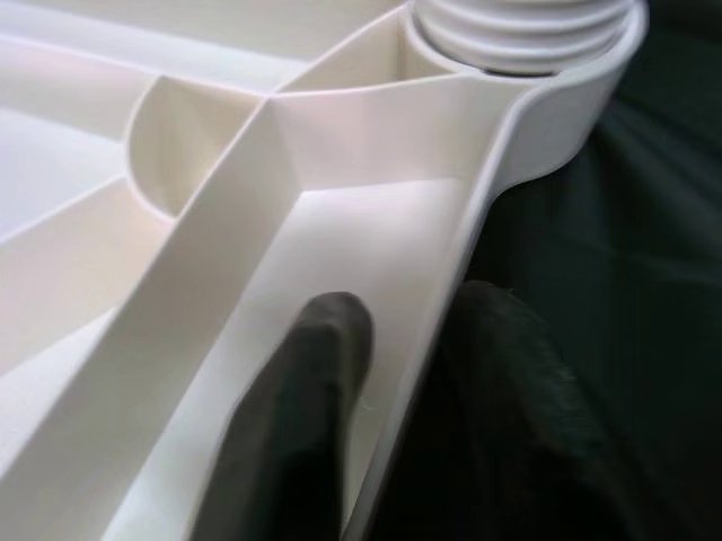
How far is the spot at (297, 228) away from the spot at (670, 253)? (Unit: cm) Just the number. 10.3
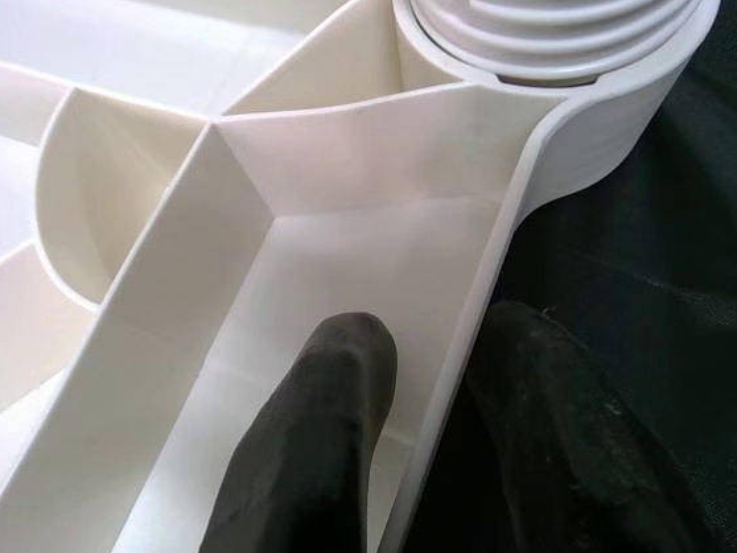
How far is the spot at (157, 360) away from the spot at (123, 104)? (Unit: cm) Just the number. 5.5
